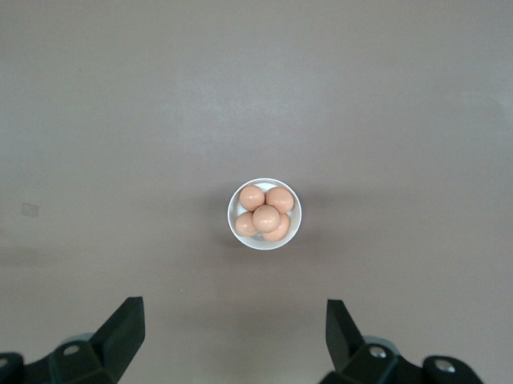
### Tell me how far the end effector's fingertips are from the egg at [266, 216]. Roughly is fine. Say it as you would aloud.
thirty-two centimetres

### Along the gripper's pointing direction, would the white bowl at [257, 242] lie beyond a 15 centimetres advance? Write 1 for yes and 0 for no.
1

